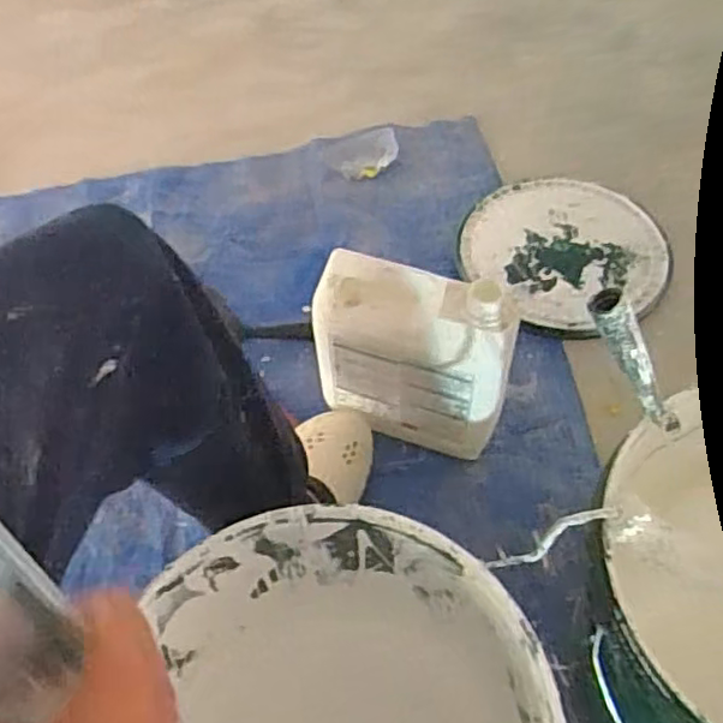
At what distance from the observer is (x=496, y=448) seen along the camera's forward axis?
3.051 ft

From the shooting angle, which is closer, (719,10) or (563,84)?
(563,84)

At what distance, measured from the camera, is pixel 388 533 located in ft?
1.81

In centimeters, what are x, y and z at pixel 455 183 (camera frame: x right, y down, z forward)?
(15.1, -28.5, 120.3)

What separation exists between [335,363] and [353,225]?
0.37m

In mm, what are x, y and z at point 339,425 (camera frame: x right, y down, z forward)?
(-26, 76, 887)

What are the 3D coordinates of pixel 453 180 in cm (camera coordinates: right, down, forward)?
(14.7, -28.9, 120.4)

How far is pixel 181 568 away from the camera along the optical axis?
532 millimetres

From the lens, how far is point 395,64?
139.2cm

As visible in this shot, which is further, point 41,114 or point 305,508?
point 41,114

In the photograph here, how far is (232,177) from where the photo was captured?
123.0 cm

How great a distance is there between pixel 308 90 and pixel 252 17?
0.904 ft

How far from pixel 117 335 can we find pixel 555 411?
629 mm

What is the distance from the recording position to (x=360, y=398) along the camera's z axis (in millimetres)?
882

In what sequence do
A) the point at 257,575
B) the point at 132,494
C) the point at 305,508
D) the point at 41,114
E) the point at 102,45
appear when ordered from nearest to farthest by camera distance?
1. the point at 305,508
2. the point at 257,575
3. the point at 132,494
4. the point at 41,114
5. the point at 102,45

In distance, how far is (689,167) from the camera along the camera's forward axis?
1.24m

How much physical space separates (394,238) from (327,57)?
49.0 cm

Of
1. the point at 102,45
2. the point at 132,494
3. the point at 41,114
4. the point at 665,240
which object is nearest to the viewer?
the point at 132,494

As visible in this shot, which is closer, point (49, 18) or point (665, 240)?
point (665, 240)

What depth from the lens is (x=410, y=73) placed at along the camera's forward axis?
1.38 m

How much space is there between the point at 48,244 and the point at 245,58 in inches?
43.83

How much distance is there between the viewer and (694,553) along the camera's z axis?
56.8cm

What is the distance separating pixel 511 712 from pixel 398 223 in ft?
2.34
